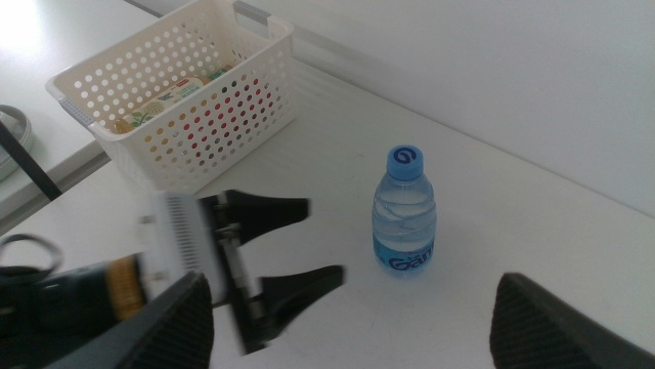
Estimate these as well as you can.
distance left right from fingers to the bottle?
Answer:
6.3 cm right to line up with the bottle.
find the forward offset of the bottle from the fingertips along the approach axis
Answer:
The bottle is 29.8 cm ahead.
